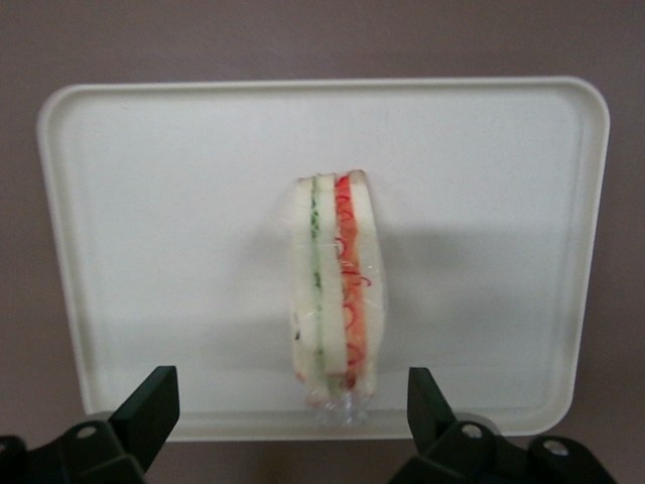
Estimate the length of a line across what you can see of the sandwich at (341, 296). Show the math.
Real span ~ 5.3 cm
Edges: (291, 297), (384, 296)
Span in pixels = sqrt((384 - 291)**2 + (297 - 296)**2) = 93 px
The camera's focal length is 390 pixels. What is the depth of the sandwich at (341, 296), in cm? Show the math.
Distance = focal length * real span / span in pixels = 390 * 5.3 / 93 = 22.2 cm
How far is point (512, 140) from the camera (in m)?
0.266
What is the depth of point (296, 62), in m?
0.257
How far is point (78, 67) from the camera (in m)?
0.258
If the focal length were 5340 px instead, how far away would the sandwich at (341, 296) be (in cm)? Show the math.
Distance = focal length * real span / span in pixels = 5340 * 5.3 / 93 = 304.3 cm
